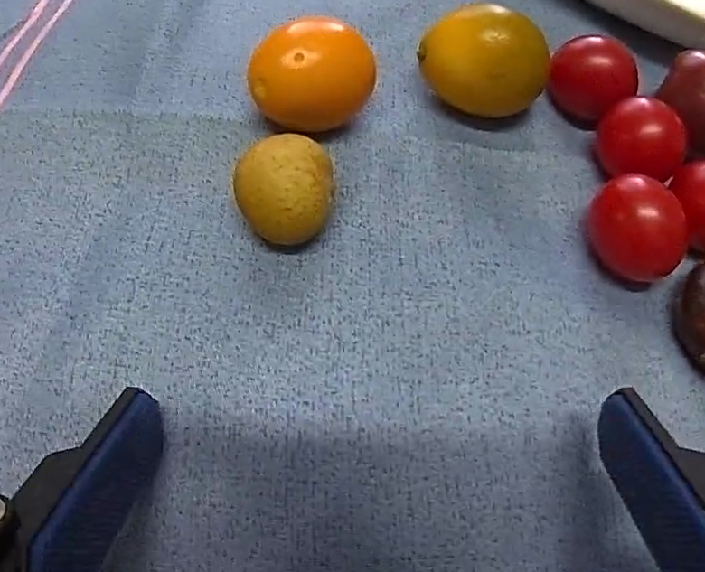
For this image, determine the depth of the spot at [8, 257]. In centimeters, please. -> about 13.2 cm
How far does the camera sit from the spot at [389, 38], in centimeters? -> about 18.9 cm
Is the spot at [262, 255] further away from the camera than the spot at [111, 458]? -> yep
Tell me the distance from the viewpoint to the spot at [212, 351]. In centimeters, please. -> about 12.6 cm
